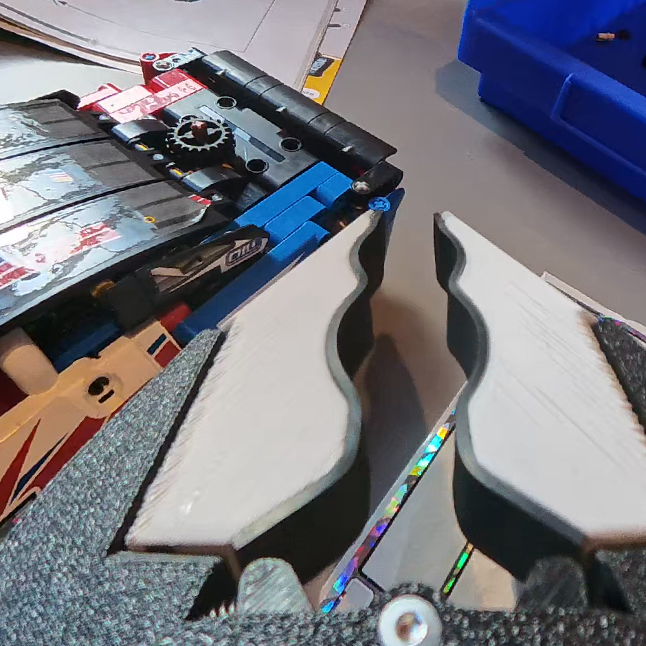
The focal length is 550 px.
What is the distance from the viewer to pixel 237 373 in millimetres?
90

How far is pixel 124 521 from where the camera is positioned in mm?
72

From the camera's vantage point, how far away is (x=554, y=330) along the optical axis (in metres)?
0.090

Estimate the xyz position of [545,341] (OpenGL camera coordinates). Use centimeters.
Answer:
(3.8, -0.2, -8.8)

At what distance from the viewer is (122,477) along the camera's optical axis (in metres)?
0.077

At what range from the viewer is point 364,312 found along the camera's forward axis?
4.10 inches

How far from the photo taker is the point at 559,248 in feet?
0.772

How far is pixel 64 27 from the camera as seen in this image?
29.8cm

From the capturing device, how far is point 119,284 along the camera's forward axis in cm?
14.2

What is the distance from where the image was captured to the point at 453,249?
119mm
